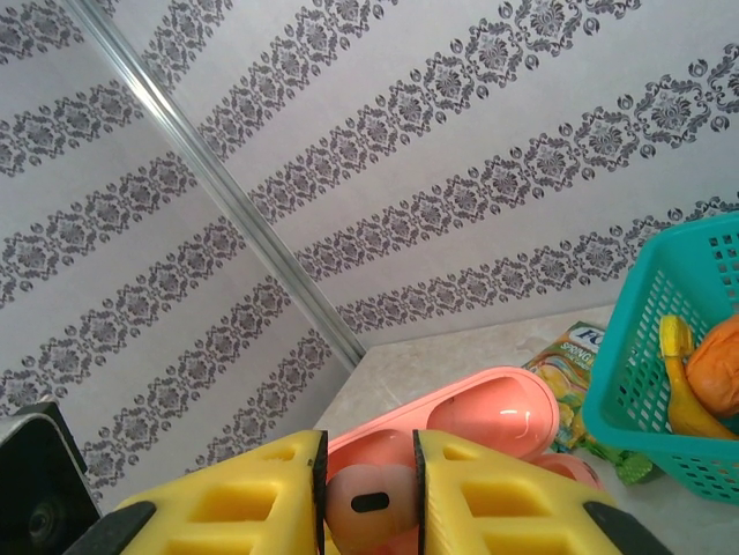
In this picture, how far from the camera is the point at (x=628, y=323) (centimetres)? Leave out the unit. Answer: 37.9
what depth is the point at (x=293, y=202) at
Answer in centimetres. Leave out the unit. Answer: 77.0
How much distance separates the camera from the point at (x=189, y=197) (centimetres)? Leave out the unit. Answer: 77.7
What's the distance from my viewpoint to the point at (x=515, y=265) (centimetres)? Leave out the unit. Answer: 61.9
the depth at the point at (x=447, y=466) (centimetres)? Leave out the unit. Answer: 7.3
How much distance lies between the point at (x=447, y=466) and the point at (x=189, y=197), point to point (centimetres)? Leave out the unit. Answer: 79.3
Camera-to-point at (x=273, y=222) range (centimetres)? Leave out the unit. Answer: 83.2
